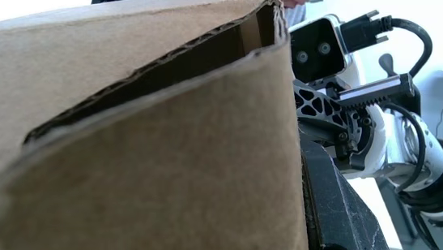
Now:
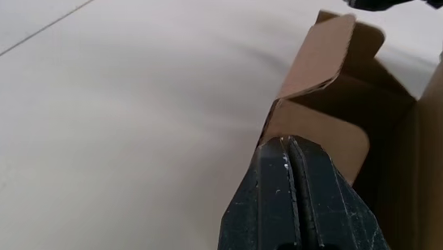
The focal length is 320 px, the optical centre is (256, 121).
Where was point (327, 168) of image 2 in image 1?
on the gripper
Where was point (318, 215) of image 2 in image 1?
on the gripper
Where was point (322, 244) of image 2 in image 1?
on the gripper
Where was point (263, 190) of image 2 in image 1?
on the gripper
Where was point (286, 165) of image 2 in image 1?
on the gripper
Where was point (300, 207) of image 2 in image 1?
on the gripper
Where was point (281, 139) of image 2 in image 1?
on the gripper
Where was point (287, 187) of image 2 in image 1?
on the gripper
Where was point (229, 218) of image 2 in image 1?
on the gripper
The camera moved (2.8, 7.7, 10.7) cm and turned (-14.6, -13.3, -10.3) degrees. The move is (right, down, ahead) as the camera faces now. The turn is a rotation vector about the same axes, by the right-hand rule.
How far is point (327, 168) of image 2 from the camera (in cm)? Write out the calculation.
Match in image 1: it moves with the camera, so can't triangulate
Estimated depth ≈ 7.2 cm
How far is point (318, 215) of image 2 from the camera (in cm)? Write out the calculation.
Match in image 1: it moves with the camera, so can't triangulate
Estimated depth ≈ 6.1 cm
